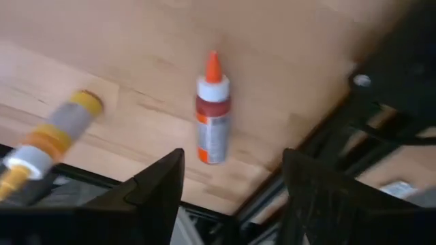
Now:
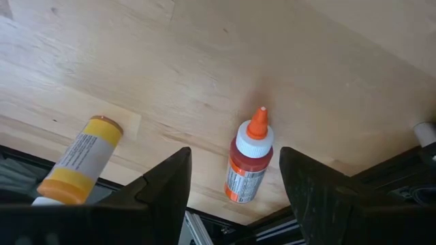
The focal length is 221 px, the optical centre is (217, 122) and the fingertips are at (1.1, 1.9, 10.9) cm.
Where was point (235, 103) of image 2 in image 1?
[194, 59]
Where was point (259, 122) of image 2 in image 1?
[214, 66]
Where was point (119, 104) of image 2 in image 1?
[99, 74]
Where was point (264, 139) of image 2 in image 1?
[221, 83]
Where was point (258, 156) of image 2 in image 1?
[219, 100]
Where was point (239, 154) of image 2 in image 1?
[202, 102]
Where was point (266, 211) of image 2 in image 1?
[245, 190]
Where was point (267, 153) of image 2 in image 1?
[227, 99]
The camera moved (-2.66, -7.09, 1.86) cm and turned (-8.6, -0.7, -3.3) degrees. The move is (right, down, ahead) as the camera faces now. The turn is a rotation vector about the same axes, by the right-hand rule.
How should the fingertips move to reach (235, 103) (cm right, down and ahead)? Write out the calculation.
Same point in image 1: (194, 59)
Lens distortion: small
Without the rotation = (194, 59) rotated by (8.6, 0.7, 3.3) degrees = (200, 20)
Shift in y = 20 - 103 = -83 px
Pixels from centre = 20 - 122 = -102 px
Depth = (focal length · move down - pixels from centre · move ahead) / shift = (221 · (-7.09) - (-102) · 1.86) / (-83) = (-1566.89 - (-189.72)) / (-83) = -1377.17 / (-83) = 16.6 cm
Right of the camera = (x - centre x) · depth / focal length = (235 - 217) · 16.6 / 221 = 1.4 cm
Down from the camera = (y - centre y) · depth / focal length = (103 - 122) · 16.6 / 221 = -1.4 cm
From the fingertips = (right, down, depth) - fingertips = (1.4, -1.4, 16.6) - (1.1, 1.9, 10.9) = (0.3, -3.3, 5.7) cm
Would the fingertips close on that exact spot? no
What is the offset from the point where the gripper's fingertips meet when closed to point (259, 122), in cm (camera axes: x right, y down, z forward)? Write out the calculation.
Same point in image 1: (214, 66)
Lens distortion: small
Without the rotation = (214, 66) rotated by (8.6, 0.7, 3.3) degrees = (221, 29)
Shift in y = 29 - 122 = -93 px
Pixels from centre = 29 - 122 = -93 px
Depth = (focal length · move down - pixels from centre · move ahead) / shift = (221 · (-7.09) - (-93) · 1.86) / (-93) = (-1566.89 - (-172.98)) / (-93) = -1393.91 / (-93) = 15.0 cm
Right of the camera = (x - centre x) · depth / focal length = (259 - 217) · 15.0 / 221 = 2.9 cm
Down from the camera = (y - centre y) · depth / focal length = (122 - 122) · 15.0 / 221 = 0.0 cm
From the fingertips = (right, down, depth) - fingertips = (2.9, 0.0, 15.0) - (1.1, 1.9, 10.9) = (1.8, -1.9, 4.1) cm
Would the fingertips close on that exact spot? no
